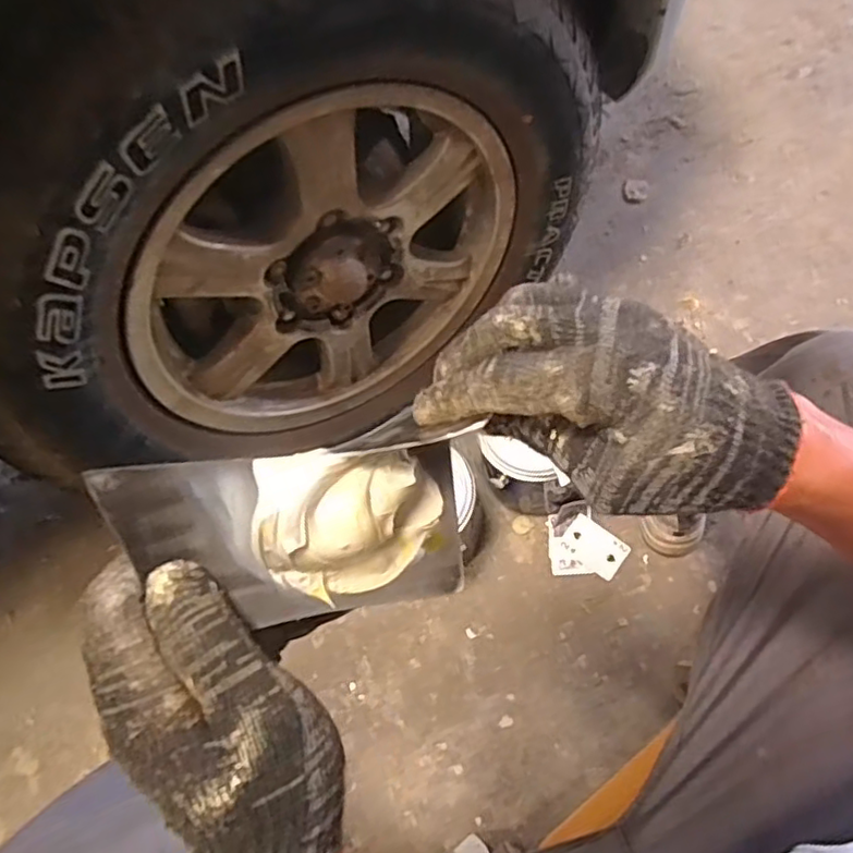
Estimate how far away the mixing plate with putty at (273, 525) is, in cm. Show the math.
Opposite edges: (123, 551), (458, 525)
True size ~ 12.9 cm
Apparent size = sqrt((458 - 123)**2 + (551 - 525)**2) = 336 px
Focal length ~ 680 px
Depth = focal length * true size / apparent size = 680 * 12.9 / 336 = 26.1 cm
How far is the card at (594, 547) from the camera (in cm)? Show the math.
Opposite edges: (548, 549), (630, 549)
True size ~ 11.3 cm
Apparent size = 630 - 548 = 82 px
Depth = focal length * true size / apparent size = 680 * 11.3 / 82 = 93.7 cm
